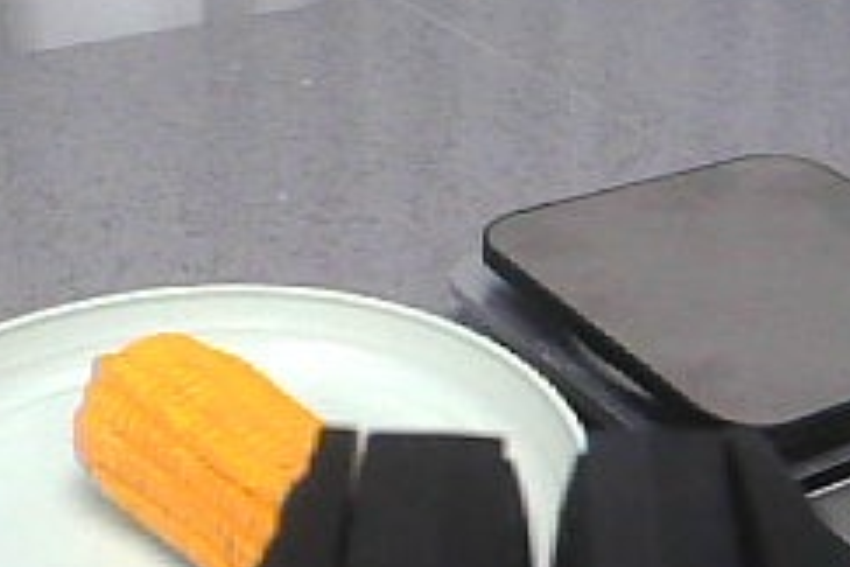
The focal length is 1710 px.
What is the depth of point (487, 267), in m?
0.543
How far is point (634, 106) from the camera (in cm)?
74.3
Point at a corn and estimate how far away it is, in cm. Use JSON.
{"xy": [194, 439], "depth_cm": 41.3}
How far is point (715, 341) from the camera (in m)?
0.475
